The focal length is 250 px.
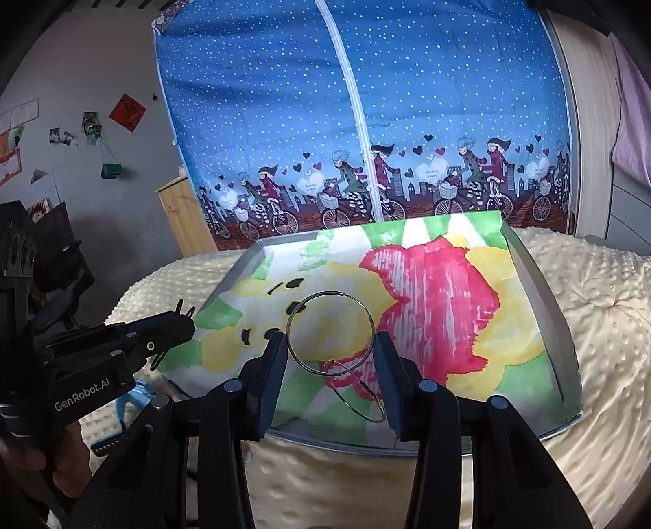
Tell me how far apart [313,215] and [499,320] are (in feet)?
2.378

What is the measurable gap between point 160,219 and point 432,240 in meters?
2.346

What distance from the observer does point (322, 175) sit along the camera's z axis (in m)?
0.746

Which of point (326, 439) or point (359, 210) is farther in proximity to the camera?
point (359, 210)

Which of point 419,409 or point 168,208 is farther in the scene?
point 168,208

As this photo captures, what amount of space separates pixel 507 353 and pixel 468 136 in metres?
0.651

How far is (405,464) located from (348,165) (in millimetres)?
739

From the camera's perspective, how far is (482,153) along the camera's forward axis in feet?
1.815

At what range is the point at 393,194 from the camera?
0.708m

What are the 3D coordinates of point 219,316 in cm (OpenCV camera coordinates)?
(-12.9, 5.1, 27.8)

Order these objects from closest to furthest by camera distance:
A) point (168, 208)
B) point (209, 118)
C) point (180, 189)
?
point (209, 118) < point (180, 189) < point (168, 208)

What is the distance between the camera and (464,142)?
55.9 centimetres

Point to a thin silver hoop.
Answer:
(368,321)

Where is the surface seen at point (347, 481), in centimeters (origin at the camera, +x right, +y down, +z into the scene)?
(1.3, 13.3, 11.9)

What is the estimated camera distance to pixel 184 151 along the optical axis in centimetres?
85.2

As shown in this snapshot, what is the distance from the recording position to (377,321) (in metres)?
0.227

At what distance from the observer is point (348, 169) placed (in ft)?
2.331

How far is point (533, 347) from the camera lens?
5.72 inches

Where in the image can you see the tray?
[548, 325]
